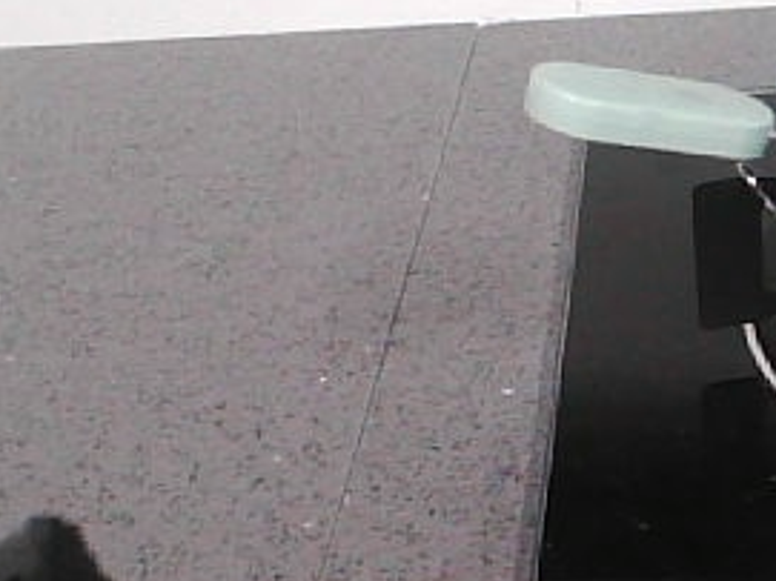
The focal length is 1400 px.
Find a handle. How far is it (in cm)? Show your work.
Location: (599, 104)
Edges: (528, 95), (775, 127)
Apparent size = sqrt((775 - 528)^2 + (127 - 95)^2) = 249 px
Actual size ≈ 6.3 cm
Depth = focal length * actual size / apparent size = 1400 * 6.3 / 249 = 35.4 cm
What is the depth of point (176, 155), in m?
0.600
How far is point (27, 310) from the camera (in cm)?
50.8
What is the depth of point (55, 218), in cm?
56.5
